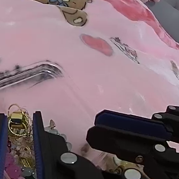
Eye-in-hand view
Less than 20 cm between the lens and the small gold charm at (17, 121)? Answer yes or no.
Yes
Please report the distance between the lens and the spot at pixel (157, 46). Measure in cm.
66.4 cm
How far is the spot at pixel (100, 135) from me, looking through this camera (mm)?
135 mm
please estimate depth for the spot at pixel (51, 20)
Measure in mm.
397 mm
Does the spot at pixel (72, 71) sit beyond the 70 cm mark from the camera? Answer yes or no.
No
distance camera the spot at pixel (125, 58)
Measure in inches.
18.0 in
